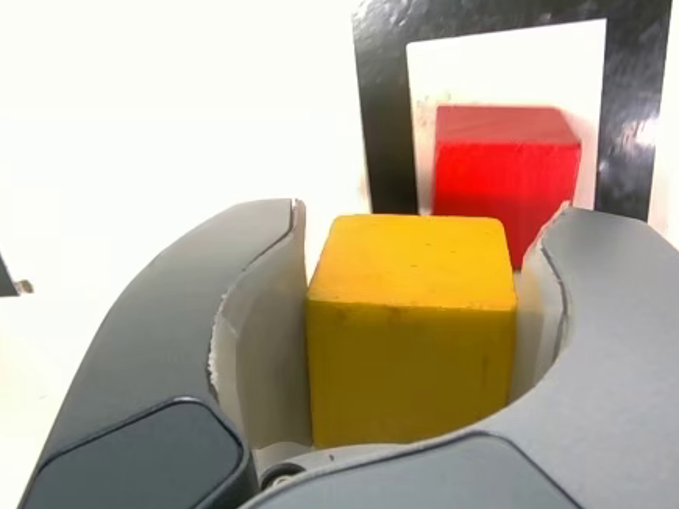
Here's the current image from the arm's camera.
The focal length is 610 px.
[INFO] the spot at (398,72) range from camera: 8.2 inches
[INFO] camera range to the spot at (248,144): 8.9 inches
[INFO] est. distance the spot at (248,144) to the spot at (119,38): 2.3 inches
